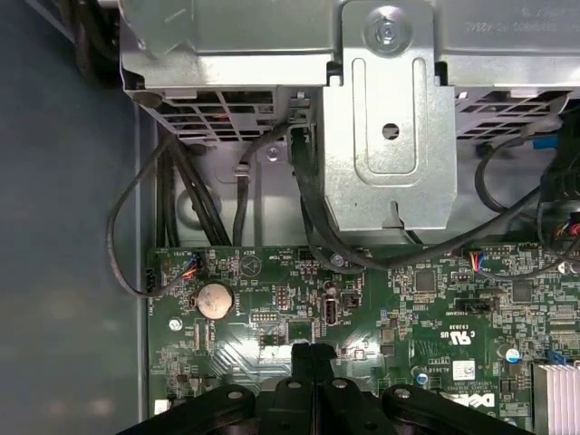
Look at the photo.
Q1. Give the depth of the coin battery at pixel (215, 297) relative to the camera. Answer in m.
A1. 0.202

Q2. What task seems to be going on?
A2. A gripper seems to be working on the inside of an opened computer or server.

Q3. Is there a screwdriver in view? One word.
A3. No

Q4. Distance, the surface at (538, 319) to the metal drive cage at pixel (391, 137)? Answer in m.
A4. 0.164

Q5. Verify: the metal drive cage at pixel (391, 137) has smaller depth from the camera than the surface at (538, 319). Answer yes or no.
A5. Yes.

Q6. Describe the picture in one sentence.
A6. A black gripper reaches over a green circuit board with a round silver battery, with dark cables and a silver metal housing behind it.

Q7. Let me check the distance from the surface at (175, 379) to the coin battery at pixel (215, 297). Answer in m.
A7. 0.055

